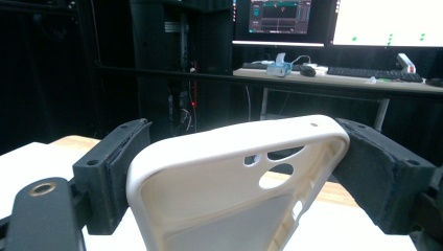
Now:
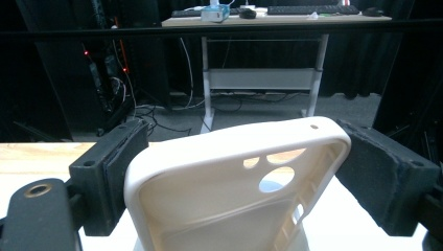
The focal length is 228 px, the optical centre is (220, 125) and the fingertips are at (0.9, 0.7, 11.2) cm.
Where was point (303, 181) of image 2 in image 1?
[302, 178]
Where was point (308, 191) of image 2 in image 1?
[307, 188]
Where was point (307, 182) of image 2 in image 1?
[306, 179]
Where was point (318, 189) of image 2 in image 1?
[316, 186]
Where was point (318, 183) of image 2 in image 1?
[316, 180]
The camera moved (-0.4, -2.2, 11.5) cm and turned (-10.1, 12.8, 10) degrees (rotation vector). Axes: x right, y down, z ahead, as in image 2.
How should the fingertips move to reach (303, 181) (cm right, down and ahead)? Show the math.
Match in image 1: (302, 178)
Lens distortion: small
Without the rotation = (302, 178) rotated by (10.1, -12.8, -10) degrees = (251, 126)
Disparity in y = 126 - 181 = -55 px
Pixels from centre = 126 - 125 = 1 px
Depth = (focal length × move down - pixels from centre × move ahead) / disparity = (228 × (-2.2) - 1 × 11.5) / (-55) = (-501.6 - 11.5) / (-55) = -513.1 / (-55) = 9.3 cm
Right of the camera = (x - centre x) × depth / focal length = (303 - 220) × 9.3 / 228 = 3.4 cm
Down from the camera = (y - centre y) × depth / focal length = (181 - 125) × 9.3 / 228 = 2.3 cm
Offset = (right, down, depth) - fingertips = (3.4, 2.3, 9.3) - (0.9, 0.7, 11.2) = (2.5, 1.6, -1.9) cm
Between the fingers? maybe
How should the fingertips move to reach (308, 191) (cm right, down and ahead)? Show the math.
Match in image 1: (307, 188)
Lens distortion: small
Without the rotation = (307, 188) rotated by (10.1, -12.8, -10) degrees = (256, 134)
Disparity in y = 134 - 191 = -57 px
Pixels from centre = 134 - 125 = 9 px
Depth = (focal length × move down - pixels from centre × move ahead) / disparity = (228 × (-2.2) - 9 × 11.5) / (-57) = (-501.6 - 103.5) / (-57) = -605.1 / (-57) = 10.6 cm
Right of the camera = (x - centre x) × depth / focal length = (308 - 220) × 10.6 / 228 = 4.1 cm
Down from the camera = (y - centre y) × depth / focal length = (191 - 125) × 10.6 / 228 = 3.1 cm
Offset = (right, down, depth) - fingertips = (4.1, 3.1, 10.6) - (0.9, 0.7, 11.2) = (3.2, 2.4, -0.6) cm
Between the fingers? no
